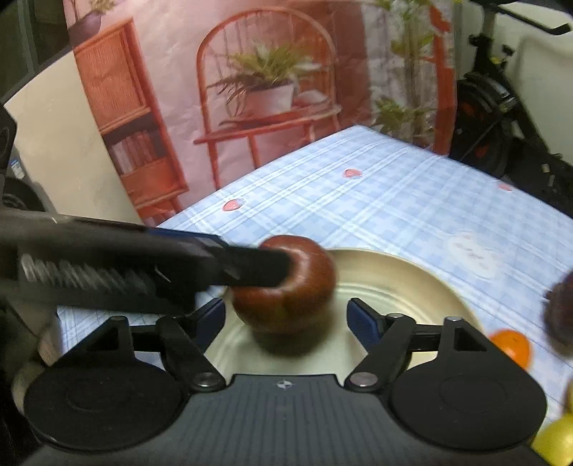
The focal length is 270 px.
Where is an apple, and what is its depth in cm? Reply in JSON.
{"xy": [295, 306], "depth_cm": 14.4}
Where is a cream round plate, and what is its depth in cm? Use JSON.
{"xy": [386, 282], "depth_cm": 18.3}
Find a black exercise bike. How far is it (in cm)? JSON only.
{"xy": [490, 105], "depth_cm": 68.5}
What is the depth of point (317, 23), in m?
0.580
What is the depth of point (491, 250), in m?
0.199
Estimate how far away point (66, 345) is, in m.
0.195
